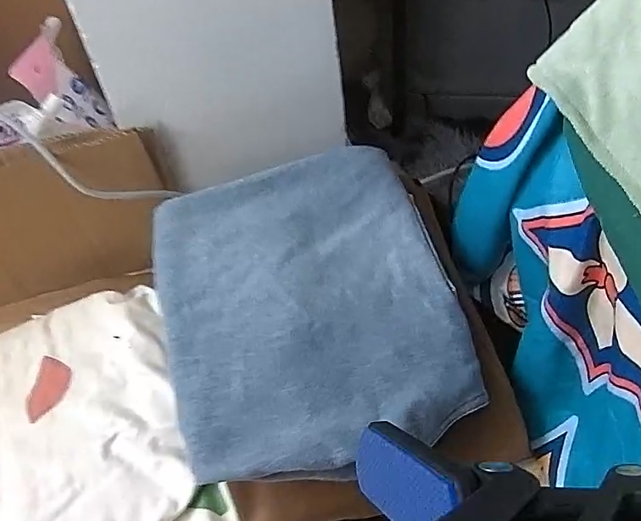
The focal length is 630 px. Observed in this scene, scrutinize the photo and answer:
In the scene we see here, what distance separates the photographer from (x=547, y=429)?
1.781 ft

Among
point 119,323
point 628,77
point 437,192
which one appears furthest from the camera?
point 437,192

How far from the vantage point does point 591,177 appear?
364 mm

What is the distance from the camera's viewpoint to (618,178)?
0.335m

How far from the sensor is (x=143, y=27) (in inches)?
20.77

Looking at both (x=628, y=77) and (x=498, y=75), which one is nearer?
(x=628, y=77)

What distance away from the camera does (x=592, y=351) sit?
0.466m

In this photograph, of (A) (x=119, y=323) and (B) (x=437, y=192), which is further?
(B) (x=437, y=192)

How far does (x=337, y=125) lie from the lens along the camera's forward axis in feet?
2.209

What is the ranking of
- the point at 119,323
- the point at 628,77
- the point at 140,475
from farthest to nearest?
the point at 119,323, the point at 140,475, the point at 628,77

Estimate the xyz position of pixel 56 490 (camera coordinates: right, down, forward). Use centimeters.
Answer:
(-26.2, 23.9, 57.1)

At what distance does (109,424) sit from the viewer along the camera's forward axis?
614 mm

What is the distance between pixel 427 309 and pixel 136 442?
31.8 centimetres

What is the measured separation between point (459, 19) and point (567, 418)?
0.511m

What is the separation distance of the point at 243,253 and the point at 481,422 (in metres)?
0.255

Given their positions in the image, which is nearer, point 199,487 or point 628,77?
point 628,77

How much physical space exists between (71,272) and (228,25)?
36.6 cm

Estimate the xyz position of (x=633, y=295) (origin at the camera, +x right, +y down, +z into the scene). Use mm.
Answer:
(200, 20, 361)

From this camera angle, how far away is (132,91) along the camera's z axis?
22.70 inches

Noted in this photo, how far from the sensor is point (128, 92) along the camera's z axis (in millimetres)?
575

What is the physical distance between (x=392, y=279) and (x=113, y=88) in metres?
0.318

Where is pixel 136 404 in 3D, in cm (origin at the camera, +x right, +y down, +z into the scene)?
(-18.9, 15.2, 62.7)

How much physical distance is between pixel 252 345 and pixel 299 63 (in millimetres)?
285
